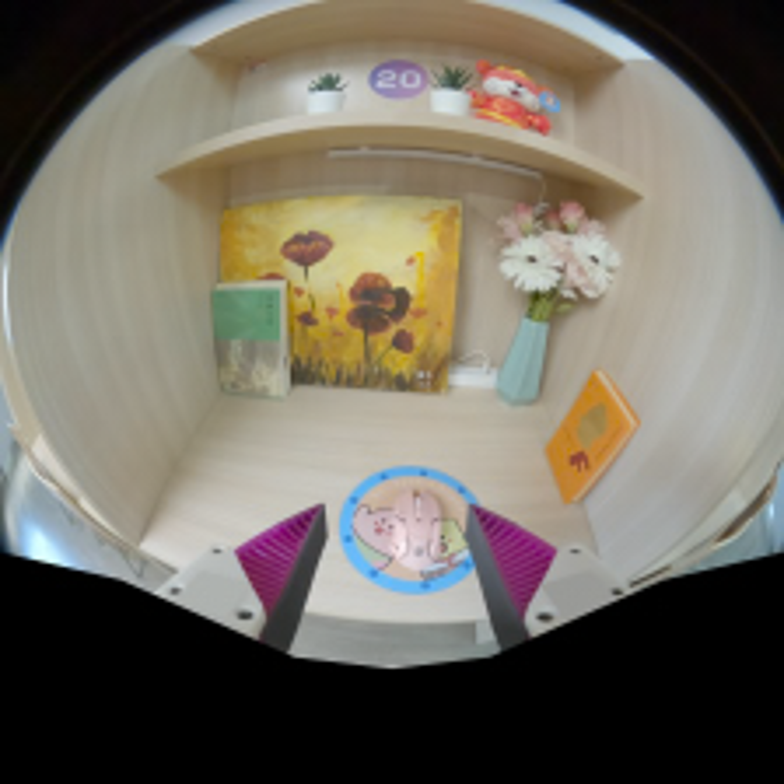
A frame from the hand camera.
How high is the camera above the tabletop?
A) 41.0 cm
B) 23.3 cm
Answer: A
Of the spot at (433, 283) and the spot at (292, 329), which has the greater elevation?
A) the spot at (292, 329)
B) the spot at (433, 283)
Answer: B
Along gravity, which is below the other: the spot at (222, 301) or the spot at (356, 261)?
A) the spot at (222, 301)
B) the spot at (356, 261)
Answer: A
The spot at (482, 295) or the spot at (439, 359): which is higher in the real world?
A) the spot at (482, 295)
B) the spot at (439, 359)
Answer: A
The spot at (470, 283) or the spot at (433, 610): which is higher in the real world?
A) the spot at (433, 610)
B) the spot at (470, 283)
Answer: B
